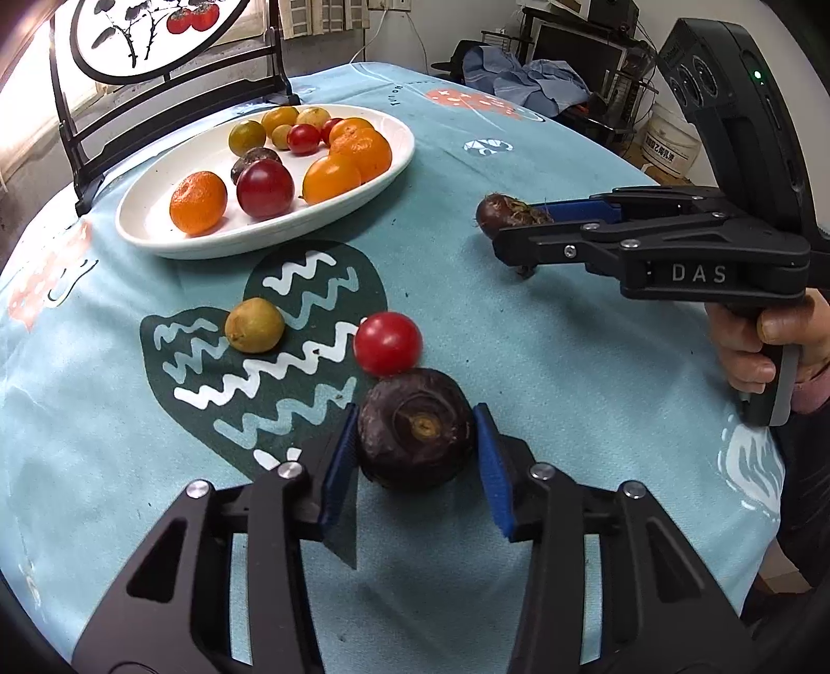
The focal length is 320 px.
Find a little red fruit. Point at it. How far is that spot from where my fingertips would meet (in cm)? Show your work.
Where the fingertips would meet: at (414, 411), depth ≈ 13.1 cm
Little red fruit: at (387, 340), depth ≈ 12.2 cm
Forward = object depth − fingertip depth = 12.2 − 13.1 = -0.9 cm
Right of the fingertips ≈ -1.0 cm
Down from the fingertips ≈ -3.0 cm
Straight-line distance = √(forward² + right² + down²) = √((-0.9)² + (-1.0)² + (-3.0)²) = 3.3 cm
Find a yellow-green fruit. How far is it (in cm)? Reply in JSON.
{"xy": [254, 326], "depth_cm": 12.7}
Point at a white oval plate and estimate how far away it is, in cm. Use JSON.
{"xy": [232, 233], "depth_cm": 13.5}
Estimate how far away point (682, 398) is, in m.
0.133
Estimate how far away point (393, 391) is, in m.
0.113
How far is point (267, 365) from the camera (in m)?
0.135
